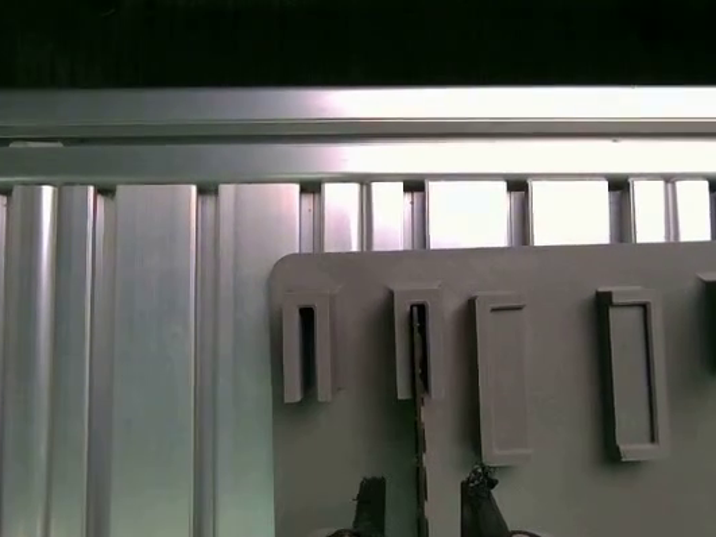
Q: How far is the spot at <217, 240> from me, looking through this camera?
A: It's roughly 204 millimetres from the lens.
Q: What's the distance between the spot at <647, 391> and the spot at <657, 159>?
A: ~89 millimetres
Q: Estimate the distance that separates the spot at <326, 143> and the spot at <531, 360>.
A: Somewhere around 112 millimetres.
